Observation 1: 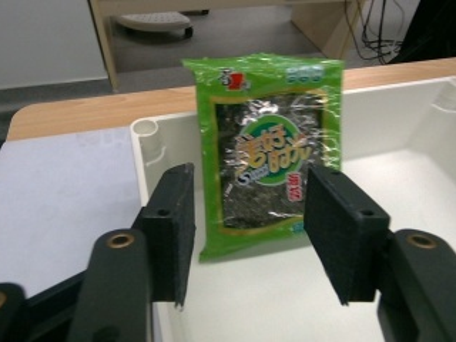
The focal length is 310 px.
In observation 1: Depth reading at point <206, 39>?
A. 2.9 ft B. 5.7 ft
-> B. 5.7 ft
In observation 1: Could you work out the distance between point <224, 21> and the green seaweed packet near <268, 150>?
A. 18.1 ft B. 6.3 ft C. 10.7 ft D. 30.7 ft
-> B. 6.3 ft
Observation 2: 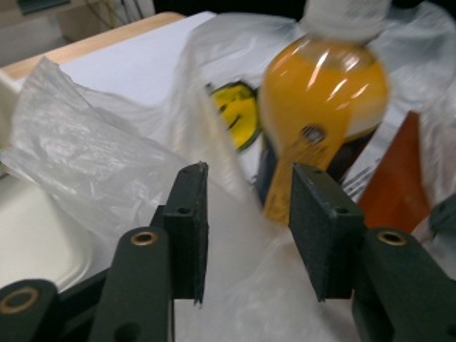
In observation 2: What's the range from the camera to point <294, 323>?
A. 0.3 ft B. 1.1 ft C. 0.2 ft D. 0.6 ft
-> D. 0.6 ft
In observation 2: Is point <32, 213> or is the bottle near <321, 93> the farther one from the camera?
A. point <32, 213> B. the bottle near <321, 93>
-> A. point <32, 213>
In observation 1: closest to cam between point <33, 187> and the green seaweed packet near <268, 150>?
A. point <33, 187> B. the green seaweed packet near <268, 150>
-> B. the green seaweed packet near <268, 150>
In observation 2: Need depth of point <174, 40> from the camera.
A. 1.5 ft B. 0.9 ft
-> A. 1.5 ft
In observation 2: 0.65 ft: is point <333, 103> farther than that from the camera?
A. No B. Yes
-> A. No
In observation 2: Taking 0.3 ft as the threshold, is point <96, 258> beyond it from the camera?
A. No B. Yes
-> B. Yes
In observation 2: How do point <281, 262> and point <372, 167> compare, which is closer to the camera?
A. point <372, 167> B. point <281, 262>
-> B. point <281, 262>
